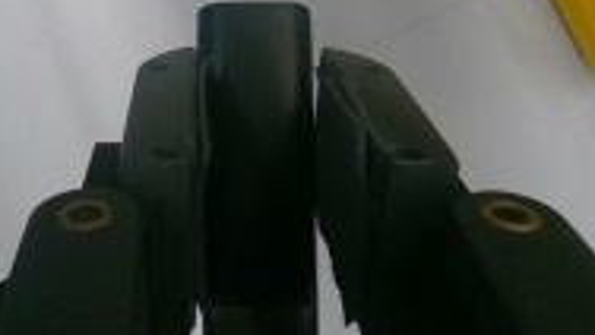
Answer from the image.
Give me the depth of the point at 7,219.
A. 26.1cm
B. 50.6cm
A.
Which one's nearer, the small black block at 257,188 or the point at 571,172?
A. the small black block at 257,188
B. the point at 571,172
A.
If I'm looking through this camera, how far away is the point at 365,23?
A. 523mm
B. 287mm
B.
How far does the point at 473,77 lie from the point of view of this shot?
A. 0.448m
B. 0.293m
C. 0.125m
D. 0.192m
B.
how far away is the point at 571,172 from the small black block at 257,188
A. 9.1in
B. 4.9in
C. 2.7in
A.
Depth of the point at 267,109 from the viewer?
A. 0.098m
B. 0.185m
A.
